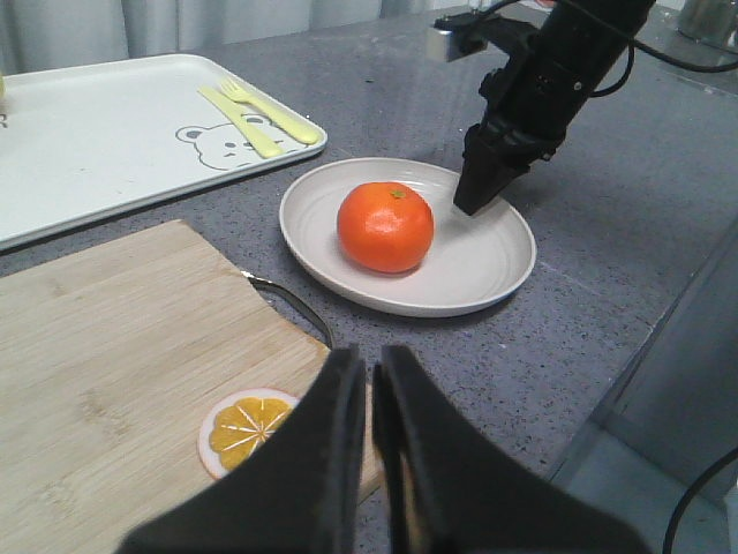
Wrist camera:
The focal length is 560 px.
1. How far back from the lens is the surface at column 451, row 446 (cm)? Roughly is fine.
8 cm.
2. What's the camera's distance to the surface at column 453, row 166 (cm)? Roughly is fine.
58 cm.
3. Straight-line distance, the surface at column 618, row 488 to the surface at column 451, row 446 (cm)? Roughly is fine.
134 cm.
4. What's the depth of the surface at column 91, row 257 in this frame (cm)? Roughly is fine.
37 cm.
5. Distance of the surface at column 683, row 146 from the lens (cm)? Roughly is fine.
71 cm.
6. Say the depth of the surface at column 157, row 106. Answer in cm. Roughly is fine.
59 cm.
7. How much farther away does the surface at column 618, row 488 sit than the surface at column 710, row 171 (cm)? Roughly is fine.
55 cm.
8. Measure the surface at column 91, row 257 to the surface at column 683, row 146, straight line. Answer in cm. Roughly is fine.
68 cm.
